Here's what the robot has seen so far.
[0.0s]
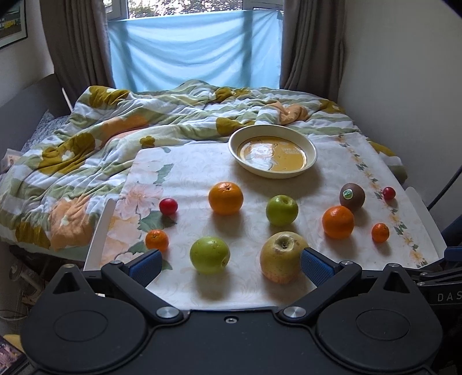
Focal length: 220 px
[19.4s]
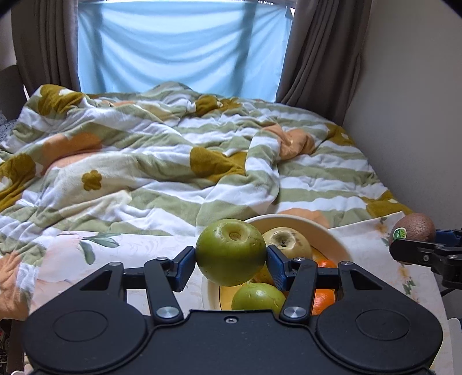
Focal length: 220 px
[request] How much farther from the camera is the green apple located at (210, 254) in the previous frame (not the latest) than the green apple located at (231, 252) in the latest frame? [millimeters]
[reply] 133 mm
